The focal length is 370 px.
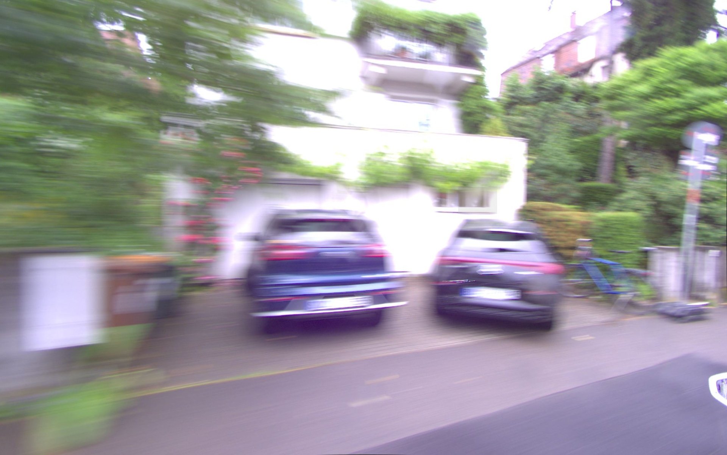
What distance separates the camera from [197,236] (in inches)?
319

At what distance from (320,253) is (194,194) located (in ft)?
16.3

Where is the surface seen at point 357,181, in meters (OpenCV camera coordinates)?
(-0.21, -1.07, 8.63)

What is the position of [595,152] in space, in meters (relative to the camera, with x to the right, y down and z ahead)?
(7.87, -2.54, 12.77)

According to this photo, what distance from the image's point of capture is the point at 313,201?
8.89 metres

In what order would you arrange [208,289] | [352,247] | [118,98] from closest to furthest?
[118,98] → [352,247] → [208,289]

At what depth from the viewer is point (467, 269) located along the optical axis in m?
4.81

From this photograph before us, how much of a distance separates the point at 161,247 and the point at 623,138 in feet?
36.0

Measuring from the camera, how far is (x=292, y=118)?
3.16 metres

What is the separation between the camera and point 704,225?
296 inches

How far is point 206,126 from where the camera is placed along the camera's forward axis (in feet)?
9.11

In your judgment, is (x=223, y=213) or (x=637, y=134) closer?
(x=223, y=213)

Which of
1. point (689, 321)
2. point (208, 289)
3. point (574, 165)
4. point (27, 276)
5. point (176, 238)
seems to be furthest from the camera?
point (574, 165)

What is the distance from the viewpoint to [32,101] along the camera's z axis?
265 cm

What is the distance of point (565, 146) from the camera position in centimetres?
1342

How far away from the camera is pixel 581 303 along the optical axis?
6.70 metres

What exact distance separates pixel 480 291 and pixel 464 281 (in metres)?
0.24

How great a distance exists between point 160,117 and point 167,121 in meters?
0.11

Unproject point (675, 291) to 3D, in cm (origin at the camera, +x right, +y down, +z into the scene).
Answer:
(636, 121, 768)

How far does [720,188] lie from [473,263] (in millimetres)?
7239

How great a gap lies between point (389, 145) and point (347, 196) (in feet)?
5.19

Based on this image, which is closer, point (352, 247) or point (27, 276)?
point (27, 276)

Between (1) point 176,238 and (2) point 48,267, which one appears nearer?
(2) point 48,267
